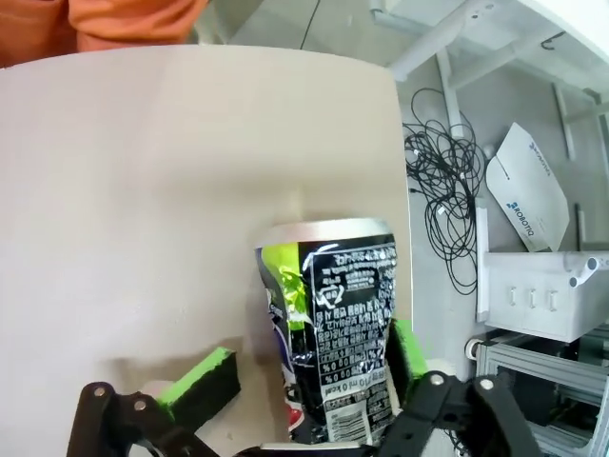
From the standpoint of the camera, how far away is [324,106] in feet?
0.531

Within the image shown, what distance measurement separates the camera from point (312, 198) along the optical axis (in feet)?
0.516

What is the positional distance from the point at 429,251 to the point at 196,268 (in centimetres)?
116.8

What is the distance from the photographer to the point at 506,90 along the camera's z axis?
139.3cm

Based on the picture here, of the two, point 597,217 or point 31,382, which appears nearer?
point 31,382

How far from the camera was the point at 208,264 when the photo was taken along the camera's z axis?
0.468ft

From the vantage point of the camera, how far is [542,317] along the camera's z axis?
0.971m

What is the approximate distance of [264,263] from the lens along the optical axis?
0.387 ft

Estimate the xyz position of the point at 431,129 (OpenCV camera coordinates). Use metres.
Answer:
(0.492, -0.406, 1.226)

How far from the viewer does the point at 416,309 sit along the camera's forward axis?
3.834ft

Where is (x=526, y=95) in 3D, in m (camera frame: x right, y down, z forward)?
(1.179, -0.737, 1.446)

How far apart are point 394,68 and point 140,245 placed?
0.664 metres

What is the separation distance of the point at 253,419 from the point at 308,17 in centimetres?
130.7

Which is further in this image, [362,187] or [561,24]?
[561,24]

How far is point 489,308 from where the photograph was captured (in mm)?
1225

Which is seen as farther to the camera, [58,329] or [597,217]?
[597,217]

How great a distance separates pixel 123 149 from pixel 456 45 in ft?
5.409

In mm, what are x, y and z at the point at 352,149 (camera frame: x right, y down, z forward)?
(24, -42, 165)

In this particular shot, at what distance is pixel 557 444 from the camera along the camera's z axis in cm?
73.1

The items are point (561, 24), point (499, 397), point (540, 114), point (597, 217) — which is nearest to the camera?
point (499, 397)

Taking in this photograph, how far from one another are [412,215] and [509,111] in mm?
828

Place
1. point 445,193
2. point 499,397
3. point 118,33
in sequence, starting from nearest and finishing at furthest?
point 499,397
point 118,33
point 445,193

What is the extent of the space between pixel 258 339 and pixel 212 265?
0.127ft
